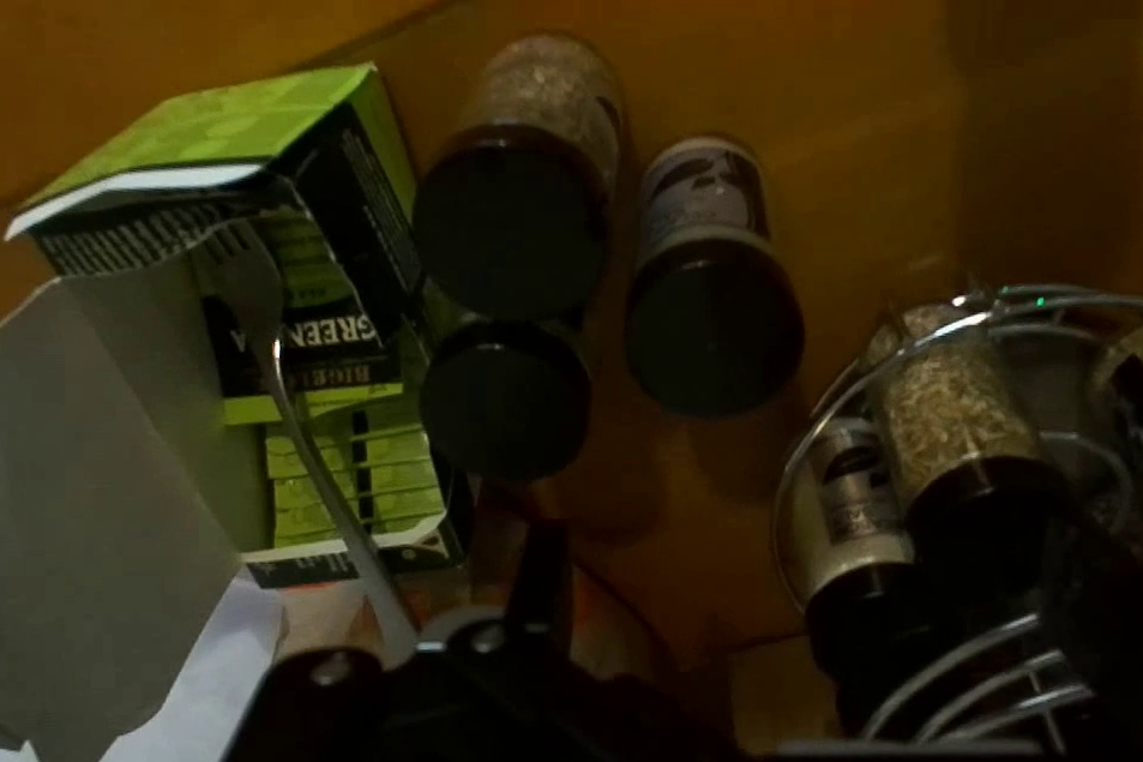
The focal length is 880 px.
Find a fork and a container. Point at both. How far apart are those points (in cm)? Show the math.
Fork: pixel (238, 259), depth ≈ 26.0 cm
Container: pixel (713, 319), depth ≈ 21.0 cm
Difference across the image ≈ 13.9 cm
Depth difference = 26.0 - 21.0 = 5.0 cm
Straight-line distance = √(difference across the image² + depth difference²) = √(13.9² + 5.0²) = 14.8 cm
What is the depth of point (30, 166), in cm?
28.4
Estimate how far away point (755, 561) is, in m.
0.390
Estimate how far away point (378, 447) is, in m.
0.275
